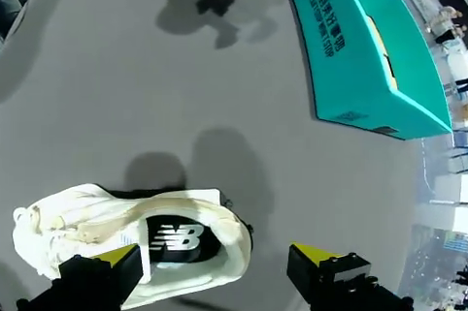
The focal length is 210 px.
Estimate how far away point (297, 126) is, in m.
0.270
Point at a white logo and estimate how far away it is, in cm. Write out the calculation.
Position in the image: (183, 238)
Edges: (154, 237), (198, 237)
Size in pixels = 198 − 154 = 44 px
Physical size ≈ 4.5 cm
Depth = focal length × physical size ÷ size in pixels = 210 × 4.5 ÷ 44 = 21.5 cm
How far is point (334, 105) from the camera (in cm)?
23.4
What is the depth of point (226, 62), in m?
0.257
